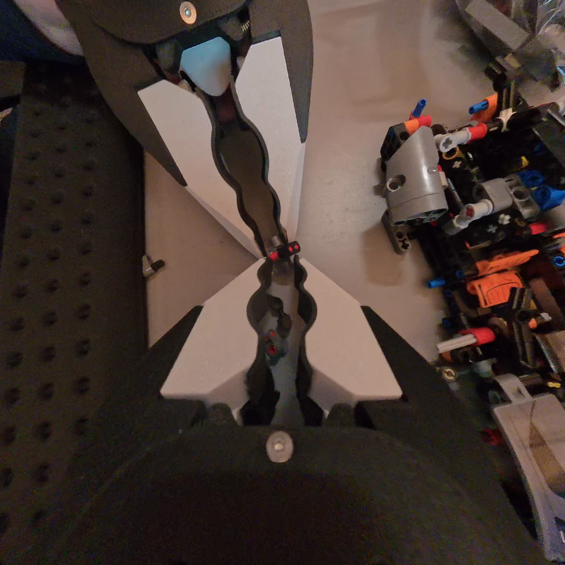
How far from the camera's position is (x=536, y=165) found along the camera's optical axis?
101mm

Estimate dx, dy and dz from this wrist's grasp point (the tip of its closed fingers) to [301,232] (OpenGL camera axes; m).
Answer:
(0.013, 0.020, -0.015)

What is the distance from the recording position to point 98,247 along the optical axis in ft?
0.52

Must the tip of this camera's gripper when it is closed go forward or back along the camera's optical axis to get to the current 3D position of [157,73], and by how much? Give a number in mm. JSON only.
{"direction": "back", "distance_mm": 51}

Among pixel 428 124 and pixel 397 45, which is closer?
pixel 428 124

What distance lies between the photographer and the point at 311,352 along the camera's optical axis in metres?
0.07

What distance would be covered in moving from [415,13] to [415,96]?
0.08 m

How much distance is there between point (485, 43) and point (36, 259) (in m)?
0.35

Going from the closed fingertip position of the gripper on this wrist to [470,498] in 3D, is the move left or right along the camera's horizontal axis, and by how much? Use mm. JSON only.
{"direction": "right", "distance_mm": 33}

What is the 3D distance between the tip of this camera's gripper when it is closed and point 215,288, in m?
0.05

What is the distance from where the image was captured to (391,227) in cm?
15.2

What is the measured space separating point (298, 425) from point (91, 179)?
0.22 meters

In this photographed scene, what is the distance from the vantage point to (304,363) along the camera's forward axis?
0.235 feet

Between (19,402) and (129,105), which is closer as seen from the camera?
(129,105)

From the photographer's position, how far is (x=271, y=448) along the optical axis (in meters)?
0.05

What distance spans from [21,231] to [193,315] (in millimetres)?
178

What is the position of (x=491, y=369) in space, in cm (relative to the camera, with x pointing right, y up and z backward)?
(10.4, -4.3, -11.9)

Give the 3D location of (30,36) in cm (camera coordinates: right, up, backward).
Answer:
(-17.8, 17.3, -16.7)

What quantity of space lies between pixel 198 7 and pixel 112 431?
0.467ft

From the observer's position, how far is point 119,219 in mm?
167

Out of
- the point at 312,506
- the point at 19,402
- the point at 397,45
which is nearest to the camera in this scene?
the point at 312,506

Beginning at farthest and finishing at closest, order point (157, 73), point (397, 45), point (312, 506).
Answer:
point (397, 45) > point (157, 73) > point (312, 506)

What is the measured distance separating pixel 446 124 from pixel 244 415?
9.56 inches

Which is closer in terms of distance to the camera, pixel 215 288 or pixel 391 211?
pixel 391 211

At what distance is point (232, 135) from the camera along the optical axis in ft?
0.63

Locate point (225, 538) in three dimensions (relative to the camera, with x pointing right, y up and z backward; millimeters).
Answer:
(-9, -41, -38)

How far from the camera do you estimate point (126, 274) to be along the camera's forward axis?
0.16 m
